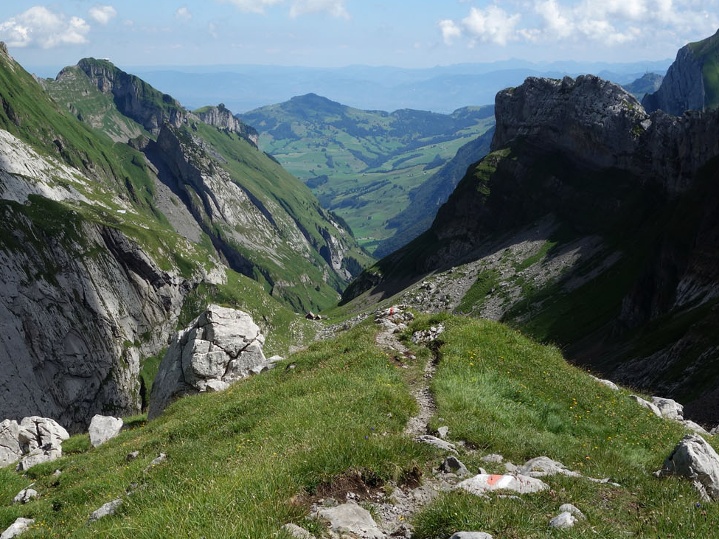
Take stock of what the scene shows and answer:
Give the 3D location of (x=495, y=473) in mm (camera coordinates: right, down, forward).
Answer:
(2886, 4528, 14723)

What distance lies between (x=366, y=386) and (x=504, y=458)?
16.8 feet

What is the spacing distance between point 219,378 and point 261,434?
1933 centimetres

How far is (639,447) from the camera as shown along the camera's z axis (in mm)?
18800

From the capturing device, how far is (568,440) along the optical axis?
17924 mm

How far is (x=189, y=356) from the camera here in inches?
1441

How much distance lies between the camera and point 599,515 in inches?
483

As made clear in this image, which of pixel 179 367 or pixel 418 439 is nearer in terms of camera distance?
pixel 418 439

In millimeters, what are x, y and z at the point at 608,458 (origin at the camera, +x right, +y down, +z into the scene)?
(6099, 4805, 17135)

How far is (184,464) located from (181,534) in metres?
7.47

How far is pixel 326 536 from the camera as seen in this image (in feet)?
35.9

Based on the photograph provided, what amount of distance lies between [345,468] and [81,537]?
533 cm

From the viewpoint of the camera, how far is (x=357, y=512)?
12.3 meters

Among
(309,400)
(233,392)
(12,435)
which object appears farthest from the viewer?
(12,435)

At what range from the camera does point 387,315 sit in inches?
1210

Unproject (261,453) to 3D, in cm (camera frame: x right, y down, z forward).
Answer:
(-236, 432, 1485)

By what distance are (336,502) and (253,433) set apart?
5.21m

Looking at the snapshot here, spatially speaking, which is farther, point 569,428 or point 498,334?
point 498,334

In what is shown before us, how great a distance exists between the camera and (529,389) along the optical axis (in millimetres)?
21598

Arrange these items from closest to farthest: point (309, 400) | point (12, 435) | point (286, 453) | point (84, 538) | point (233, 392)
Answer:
point (84, 538) < point (286, 453) < point (309, 400) < point (233, 392) < point (12, 435)

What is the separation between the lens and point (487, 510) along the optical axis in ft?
37.6

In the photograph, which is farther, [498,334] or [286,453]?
[498,334]

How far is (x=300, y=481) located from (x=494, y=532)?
3.88m
